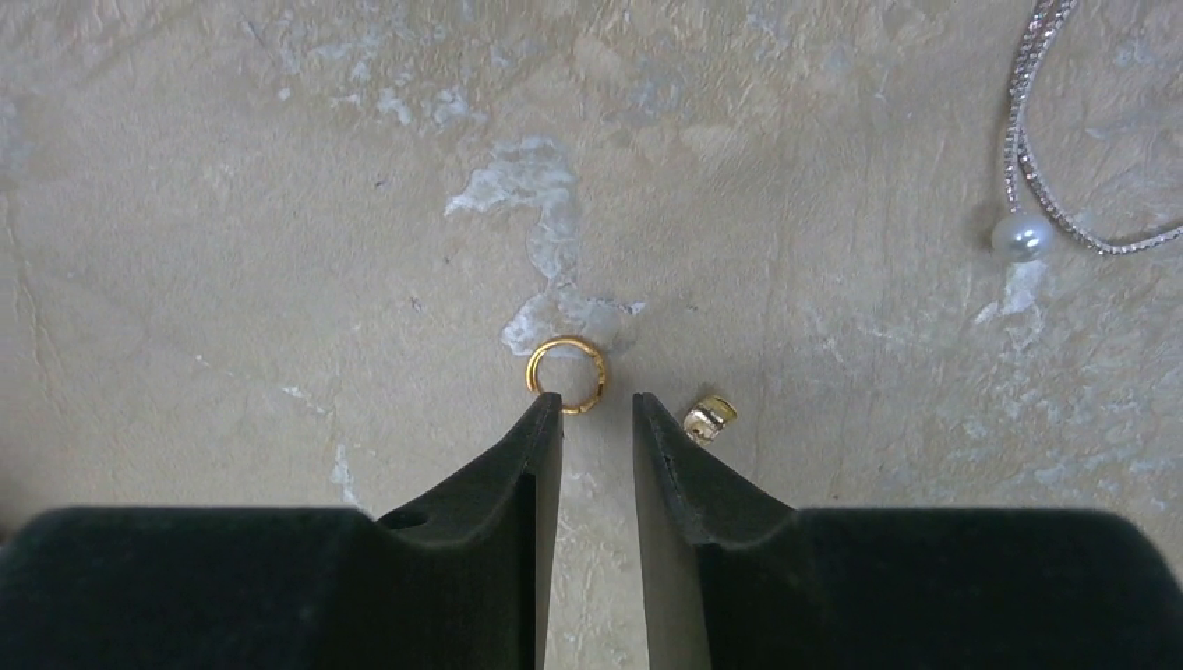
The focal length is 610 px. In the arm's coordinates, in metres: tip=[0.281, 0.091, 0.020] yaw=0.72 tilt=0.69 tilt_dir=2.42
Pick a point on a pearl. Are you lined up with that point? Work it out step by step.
Pearl: at (1024, 233)
Going straight down, the gripper lands at: (601, 393)
Error right in the picture ≈ 0.095 m
Error up in the picture ≈ 0.043 m
Picture right, in the arm's axes = (cos(yaw), sin(yaw)) = (cos(0.72), sin(0.72)) = (0.752, 0.659)
Picture up, in the arm's axes = (-sin(yaw), cos(yaw)) = (-0.659, 0.752)
Move = error right × picture right + error up × picture up = 0.095 × (0.752, 0.659) + 0.043 × (-0.659, 0.752) = (0.043, 0.095) m
Goal = tip + move = (0.281, 0.091) + (0.043, 0.095) = (0.324, 0.186) m
Length of the move = √(0.043² + 0.095²) = 0.104 m
Lined up (within 0.02 m)? 0.104 ≥ 0.02, so no
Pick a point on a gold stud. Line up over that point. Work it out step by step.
Gold stud: at (712, 412)
Going straight down, the gripper lands at: (601, 393)
Error right in the picture ≈ 0.029 m
Error up in the picture ≈ -0.003 m
Picture right, in the arm's axes = (cos(yaw), sin(yaw)) = (cos(0.72), sin(0.72)) = (0.752, 0.659)
Picture up, in the arm's axes = (-sin(yaw), cos(yaw)) = (-0.659, 0.752)
Move = error right × picture right + error up × picture up = 0.029 × (0.752, 0.659) + (-0.003) × (-0.659, 0.752) = (0.024, 0.017) m
Goal = tip + move = (0.281, 0.091) + (0.024, 0.017) = (0.305, 0.108) m
Length of the move = √(0.024² + 0.017²) = 0.029 m
Lined up already (within 0.02 m)? 0.029 ≥ 0.02, so no
